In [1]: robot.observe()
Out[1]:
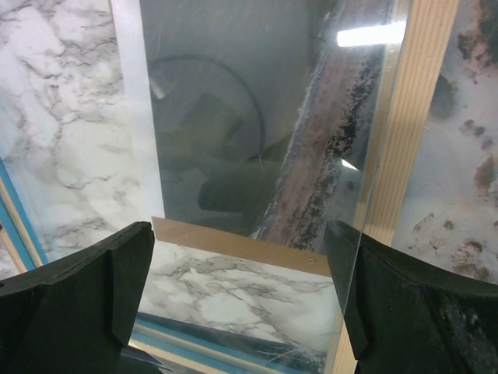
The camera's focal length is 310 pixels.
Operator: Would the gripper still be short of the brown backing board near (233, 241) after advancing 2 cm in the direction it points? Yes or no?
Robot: Yes
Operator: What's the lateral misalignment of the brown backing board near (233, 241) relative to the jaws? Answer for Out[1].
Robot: Left 0.6 cm
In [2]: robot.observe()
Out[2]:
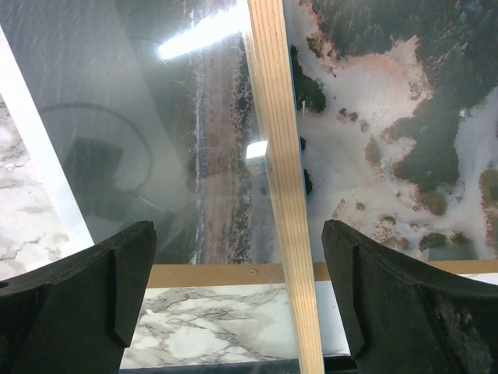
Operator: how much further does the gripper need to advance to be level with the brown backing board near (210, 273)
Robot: 1.2 cm
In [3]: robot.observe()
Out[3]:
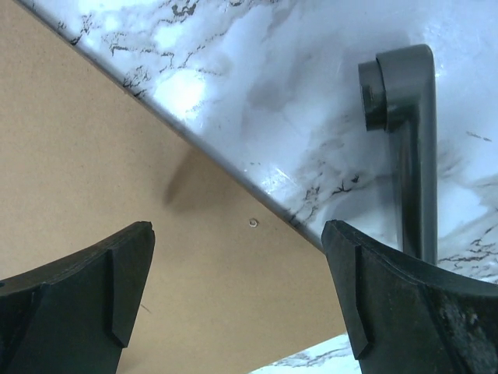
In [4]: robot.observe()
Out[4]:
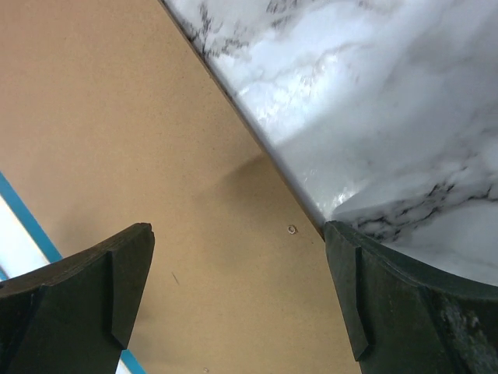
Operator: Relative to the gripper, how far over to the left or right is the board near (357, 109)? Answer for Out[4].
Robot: Right 4.8 cm
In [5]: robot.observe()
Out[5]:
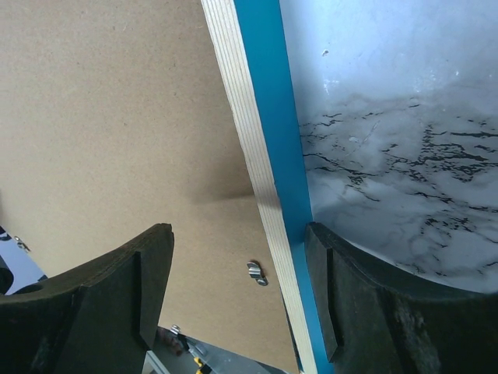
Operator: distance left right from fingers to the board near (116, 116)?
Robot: Left 6.4 cm
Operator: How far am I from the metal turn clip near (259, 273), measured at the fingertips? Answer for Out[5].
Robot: 4.0 cm
